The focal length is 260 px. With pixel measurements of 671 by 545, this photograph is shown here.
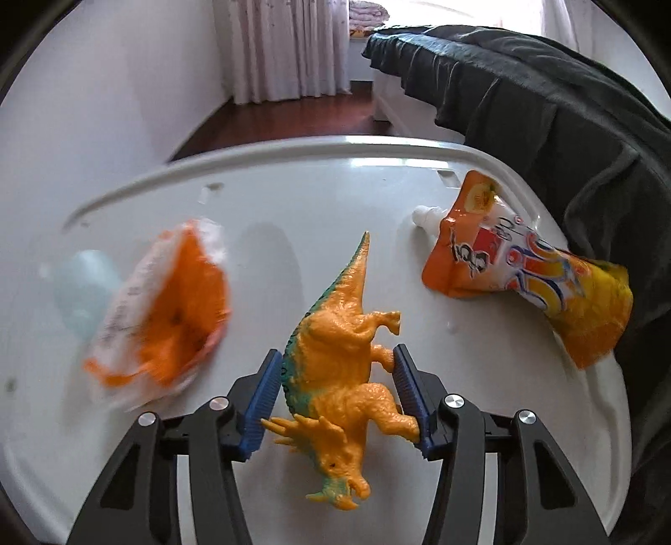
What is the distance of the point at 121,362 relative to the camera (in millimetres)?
94

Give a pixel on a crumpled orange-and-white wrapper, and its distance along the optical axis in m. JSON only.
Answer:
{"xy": [168, 310], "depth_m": 0.112}

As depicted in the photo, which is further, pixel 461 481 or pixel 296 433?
pixel 296 433

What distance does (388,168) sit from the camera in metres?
0.222

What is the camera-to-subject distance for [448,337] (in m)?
0.135

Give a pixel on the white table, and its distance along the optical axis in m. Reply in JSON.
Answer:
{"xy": [294, 201], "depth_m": 0.198}

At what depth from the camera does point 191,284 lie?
0.117 metres

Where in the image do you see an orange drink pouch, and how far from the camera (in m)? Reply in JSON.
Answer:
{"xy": [524, 268], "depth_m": 0.110}

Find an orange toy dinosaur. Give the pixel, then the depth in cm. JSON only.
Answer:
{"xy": [336, 377], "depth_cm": 9.4}

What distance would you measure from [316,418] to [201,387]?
0.078m

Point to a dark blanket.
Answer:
(545, 105)

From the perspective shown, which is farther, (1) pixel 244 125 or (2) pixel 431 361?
(1) pixel 244 125

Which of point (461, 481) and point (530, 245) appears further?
point (530, 245)

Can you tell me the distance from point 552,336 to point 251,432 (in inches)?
7.18

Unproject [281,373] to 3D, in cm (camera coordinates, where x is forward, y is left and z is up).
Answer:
(10.6, 2.5, -3.5)

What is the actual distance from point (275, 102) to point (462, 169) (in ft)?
5.858

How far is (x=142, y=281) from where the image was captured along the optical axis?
0.352ft

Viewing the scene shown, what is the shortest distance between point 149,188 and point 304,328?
11.20 inches

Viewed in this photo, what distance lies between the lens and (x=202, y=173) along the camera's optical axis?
0.762 feet

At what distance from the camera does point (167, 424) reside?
6.5 centimetres

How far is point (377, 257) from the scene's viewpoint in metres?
0.167

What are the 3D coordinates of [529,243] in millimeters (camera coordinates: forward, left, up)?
(108, -101, 25)
